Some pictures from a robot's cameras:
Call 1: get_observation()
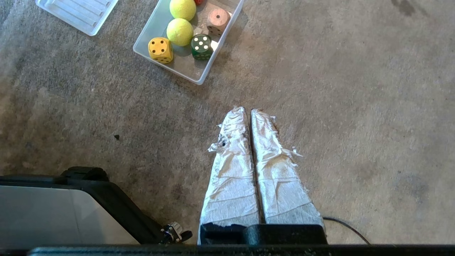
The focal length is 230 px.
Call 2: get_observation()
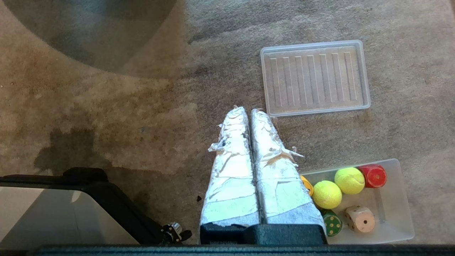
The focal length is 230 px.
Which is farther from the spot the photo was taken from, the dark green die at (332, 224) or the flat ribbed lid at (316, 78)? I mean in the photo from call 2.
the flat ribbed lid
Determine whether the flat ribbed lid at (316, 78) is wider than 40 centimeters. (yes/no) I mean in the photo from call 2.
no
